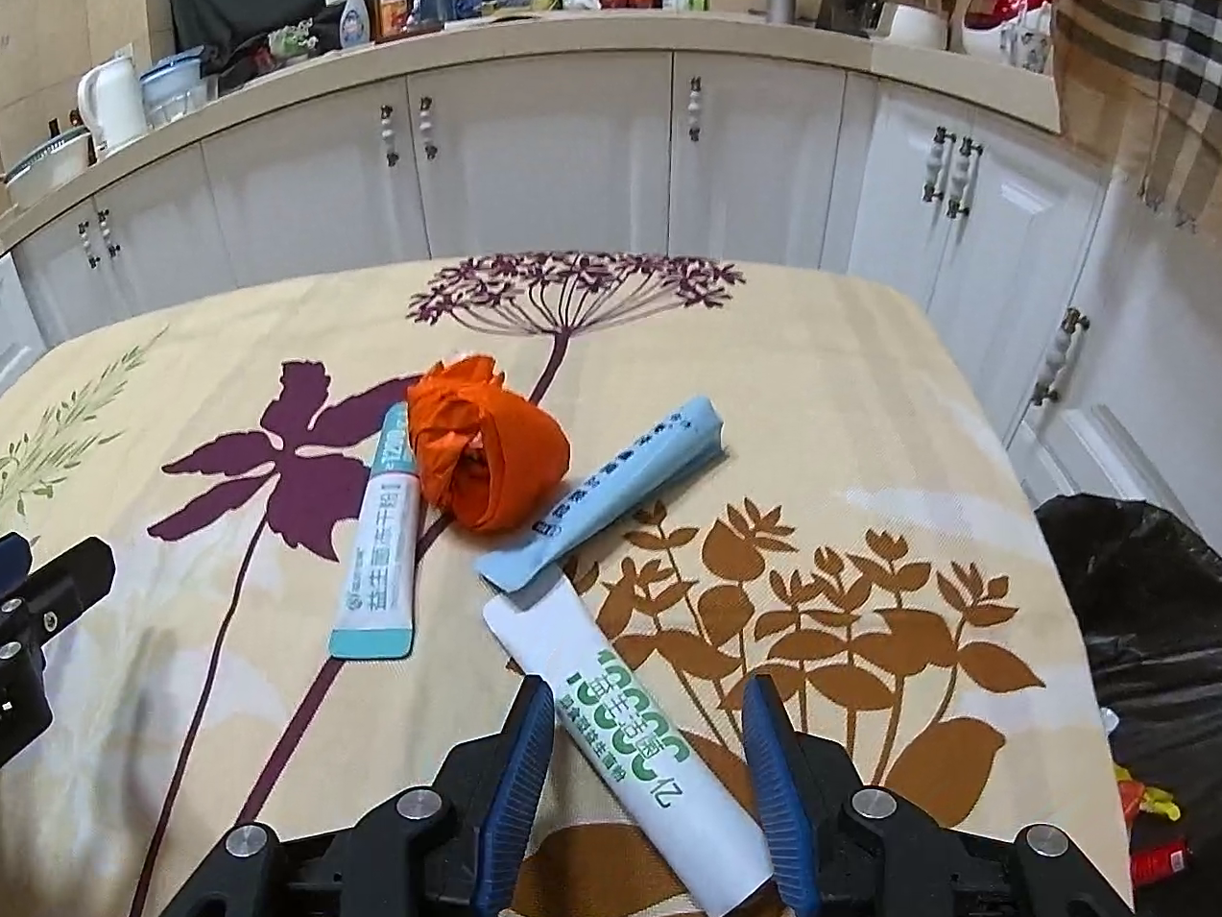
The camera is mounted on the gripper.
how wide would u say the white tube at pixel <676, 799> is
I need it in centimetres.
1.8
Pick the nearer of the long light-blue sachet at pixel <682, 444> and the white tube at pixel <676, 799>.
white tube
